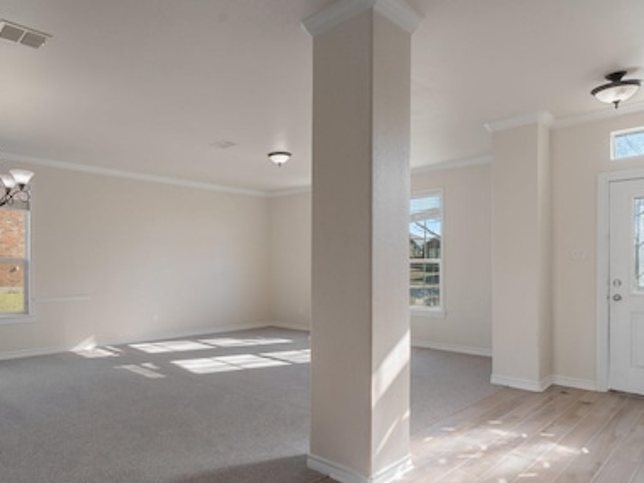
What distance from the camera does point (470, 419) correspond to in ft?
12.5

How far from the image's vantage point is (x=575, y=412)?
407cm

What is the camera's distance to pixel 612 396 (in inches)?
180

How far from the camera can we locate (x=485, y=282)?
673 centimetres

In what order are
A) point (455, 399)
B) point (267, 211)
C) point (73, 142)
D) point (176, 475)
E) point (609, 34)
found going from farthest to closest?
point (267, 211), point (73, 142), point (455, 399), point (609, 34), point (176, 475)

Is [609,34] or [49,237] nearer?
[609,34]

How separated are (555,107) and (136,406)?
4819mm

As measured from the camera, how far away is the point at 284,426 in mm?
3485

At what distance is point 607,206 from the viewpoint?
485 centimetres

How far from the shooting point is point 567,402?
4.35 meters

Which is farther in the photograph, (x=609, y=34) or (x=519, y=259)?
(x=519, y=259)

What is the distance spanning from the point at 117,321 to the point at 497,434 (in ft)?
18.2

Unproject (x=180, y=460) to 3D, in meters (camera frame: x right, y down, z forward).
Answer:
(-0.94, 1.44, 2.82)

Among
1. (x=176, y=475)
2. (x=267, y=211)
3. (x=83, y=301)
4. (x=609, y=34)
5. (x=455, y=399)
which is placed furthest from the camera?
(x=267, y=211)

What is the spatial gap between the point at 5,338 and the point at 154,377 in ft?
7.92

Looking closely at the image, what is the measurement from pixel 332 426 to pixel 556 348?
332cm

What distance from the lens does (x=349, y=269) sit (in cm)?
262

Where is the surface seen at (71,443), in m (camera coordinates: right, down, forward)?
(-1.81, 1.46, 3.00)

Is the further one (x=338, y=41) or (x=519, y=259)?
(x=519, y=259)

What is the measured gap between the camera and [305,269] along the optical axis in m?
8.71

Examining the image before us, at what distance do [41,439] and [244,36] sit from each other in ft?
10.5

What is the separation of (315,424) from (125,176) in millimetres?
5623

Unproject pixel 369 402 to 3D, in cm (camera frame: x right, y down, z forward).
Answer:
(24, 89, 251)
